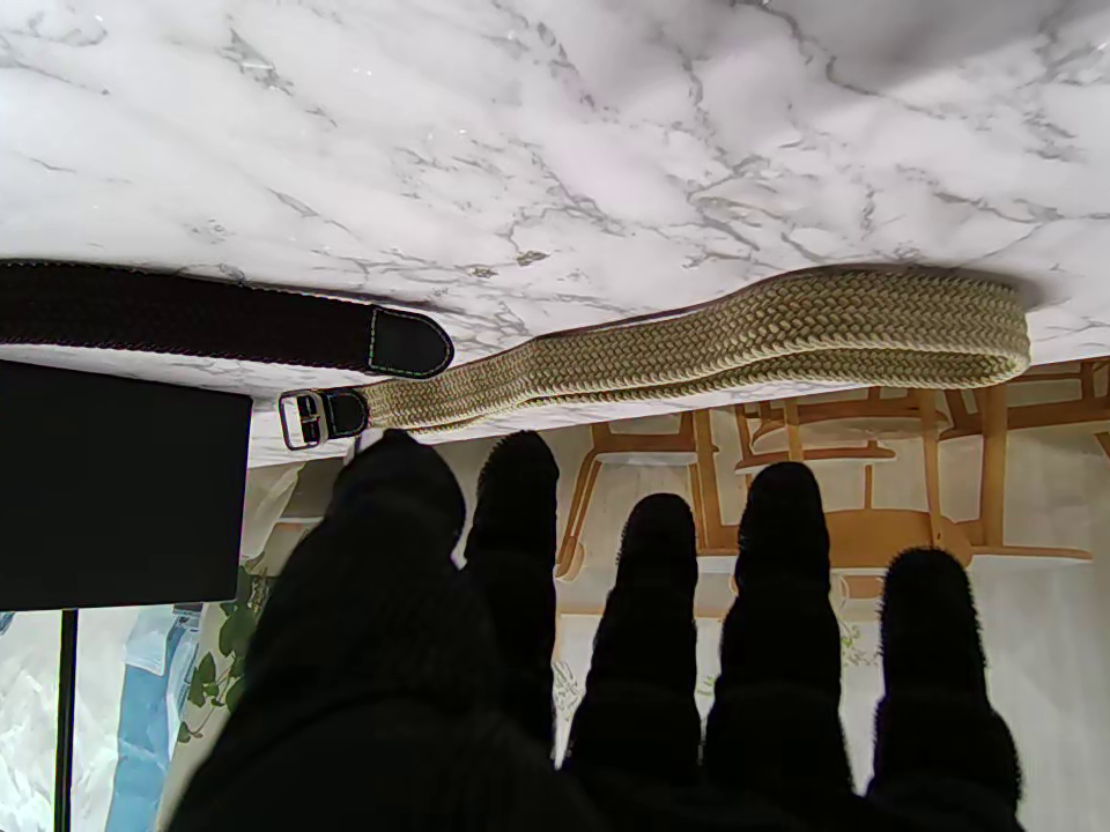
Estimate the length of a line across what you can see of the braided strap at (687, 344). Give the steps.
True span ≈ 27.9 cm
Edges: (468, 362), (1024, 318)
Span in pixels = √((1024 − 468)² + (362 − 318)²) = 558 px
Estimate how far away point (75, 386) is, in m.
0.39
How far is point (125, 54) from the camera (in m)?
0.14
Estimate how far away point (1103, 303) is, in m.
0.29
